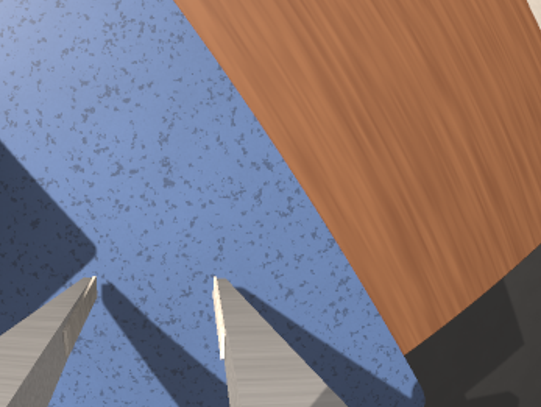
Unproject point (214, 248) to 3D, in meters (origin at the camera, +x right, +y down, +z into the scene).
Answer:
(-0.017, 0.014, 0.145)

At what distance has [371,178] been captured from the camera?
0.507 ft

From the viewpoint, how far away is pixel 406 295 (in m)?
0.164

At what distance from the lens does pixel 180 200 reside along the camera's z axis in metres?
0.141

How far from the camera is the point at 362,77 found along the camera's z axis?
149 millimetres

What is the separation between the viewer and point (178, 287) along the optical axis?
0.475 feet

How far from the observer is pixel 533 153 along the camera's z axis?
6.64 inches

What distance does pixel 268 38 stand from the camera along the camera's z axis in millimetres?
141

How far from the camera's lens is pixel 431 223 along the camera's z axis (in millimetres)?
162

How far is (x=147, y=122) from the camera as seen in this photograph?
0.444 ft

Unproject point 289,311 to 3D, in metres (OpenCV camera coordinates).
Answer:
(0.006, 0.034, 0.154)

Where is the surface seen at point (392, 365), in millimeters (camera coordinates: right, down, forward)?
(45, 57, 166)
